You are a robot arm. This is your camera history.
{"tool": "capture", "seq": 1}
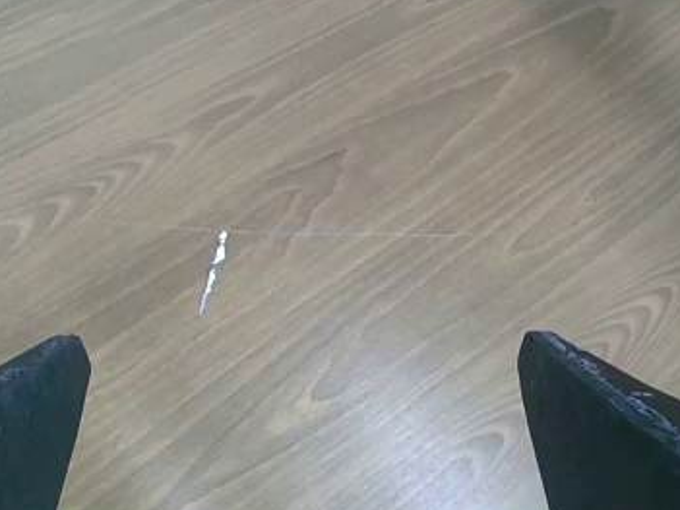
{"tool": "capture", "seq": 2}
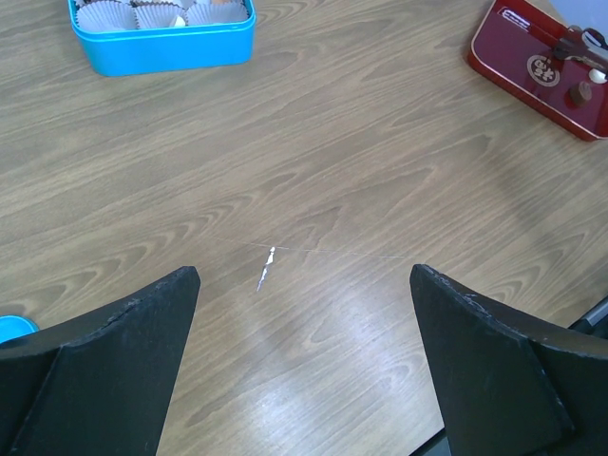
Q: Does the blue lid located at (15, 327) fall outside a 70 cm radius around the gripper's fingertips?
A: no
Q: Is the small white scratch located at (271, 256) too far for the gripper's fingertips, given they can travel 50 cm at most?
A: no
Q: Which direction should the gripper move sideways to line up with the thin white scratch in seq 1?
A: left
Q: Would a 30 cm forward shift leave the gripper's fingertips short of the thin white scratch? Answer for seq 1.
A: no
